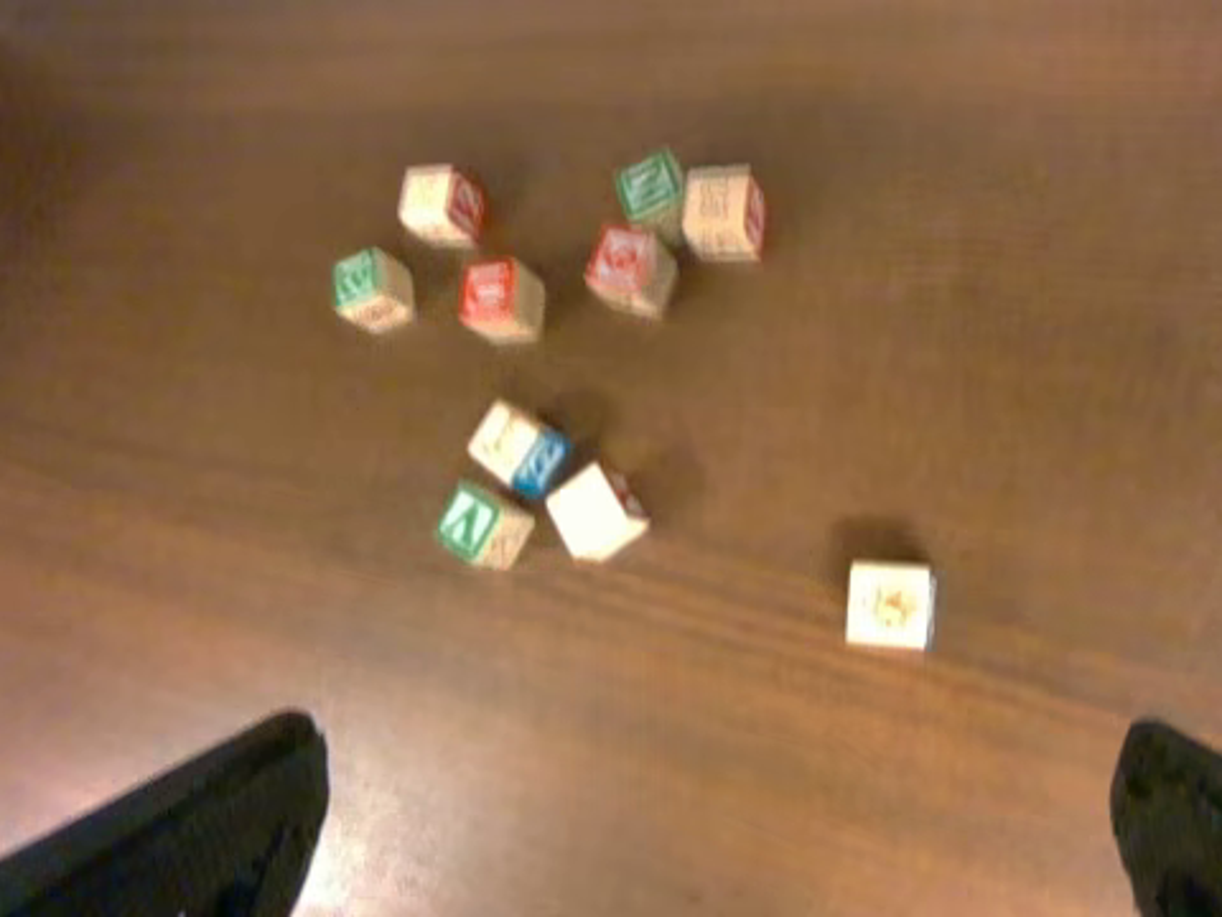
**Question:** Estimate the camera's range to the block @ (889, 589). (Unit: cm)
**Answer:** It's about 32.2 centimetres away.

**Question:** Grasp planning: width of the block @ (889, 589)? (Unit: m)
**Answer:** I'd put it at 0.032 metres.

